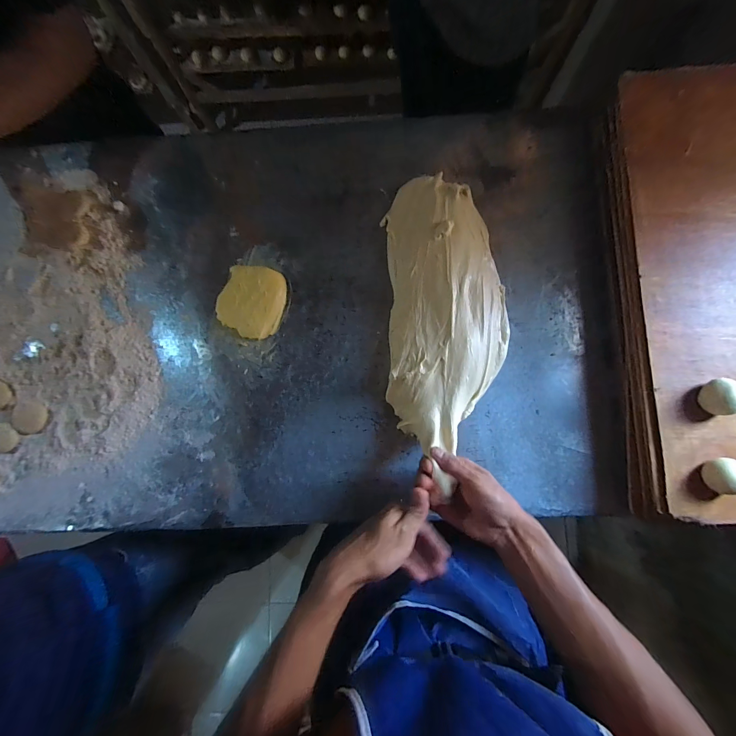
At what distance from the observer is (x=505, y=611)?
0.43m

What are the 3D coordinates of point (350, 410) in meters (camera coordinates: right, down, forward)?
(-0.025, 0.063, 0.469)

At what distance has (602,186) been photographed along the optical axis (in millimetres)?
485

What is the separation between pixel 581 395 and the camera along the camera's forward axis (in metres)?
0.46

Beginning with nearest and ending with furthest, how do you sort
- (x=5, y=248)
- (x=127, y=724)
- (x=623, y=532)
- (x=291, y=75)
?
(x=127, y=724)
(x=5, y=248)
(x=623, y=532)
(x=291, y=75)

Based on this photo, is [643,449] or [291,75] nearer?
[643,449]

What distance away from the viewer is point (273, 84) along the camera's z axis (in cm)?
139.3

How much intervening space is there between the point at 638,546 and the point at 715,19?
1.41 metres

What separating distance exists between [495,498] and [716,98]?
64.8cm

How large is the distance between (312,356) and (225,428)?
168 mm

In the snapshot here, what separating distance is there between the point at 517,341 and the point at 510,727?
40.0 cm

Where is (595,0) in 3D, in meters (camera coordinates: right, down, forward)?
(0.840, -1.356, 1.178)

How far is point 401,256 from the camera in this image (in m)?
0.47

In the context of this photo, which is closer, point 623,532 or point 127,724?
point 127,724

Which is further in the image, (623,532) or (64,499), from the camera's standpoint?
(623,532)

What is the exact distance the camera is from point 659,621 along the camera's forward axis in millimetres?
956

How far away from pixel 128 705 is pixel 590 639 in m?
0.63

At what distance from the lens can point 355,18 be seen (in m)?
1.19

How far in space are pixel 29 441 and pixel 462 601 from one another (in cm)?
67.7

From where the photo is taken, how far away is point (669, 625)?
3.027 feet

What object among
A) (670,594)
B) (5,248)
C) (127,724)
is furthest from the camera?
(670,594)

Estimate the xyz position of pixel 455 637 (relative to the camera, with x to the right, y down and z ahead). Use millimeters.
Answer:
(101, 313, 371)

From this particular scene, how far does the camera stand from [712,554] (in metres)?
0.78
